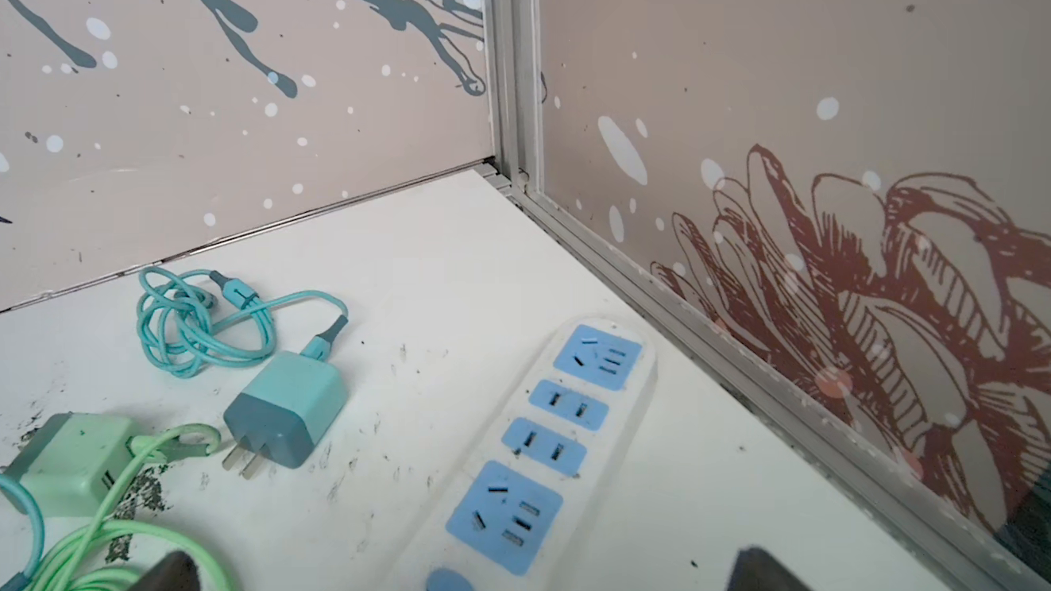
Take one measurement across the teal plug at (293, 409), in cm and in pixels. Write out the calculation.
True size ≈ 4.5 cm
Edge pixels: (254, 377), (324, 435)
Size in the image = √((324 - 254)² + (435 - 377)²) = 91 px
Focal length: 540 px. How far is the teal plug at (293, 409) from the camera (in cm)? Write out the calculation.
Depth = focal length · true size / size in the image = 540 · 4.5 / 91 = 26.7 cm
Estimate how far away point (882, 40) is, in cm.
22.6
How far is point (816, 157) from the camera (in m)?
0.27
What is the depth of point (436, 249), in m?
0.40
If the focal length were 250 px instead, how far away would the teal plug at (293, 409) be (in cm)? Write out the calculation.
Depth = focal length · true size / size in the image = 250 · 4.5 / 91 = 12.4 cm
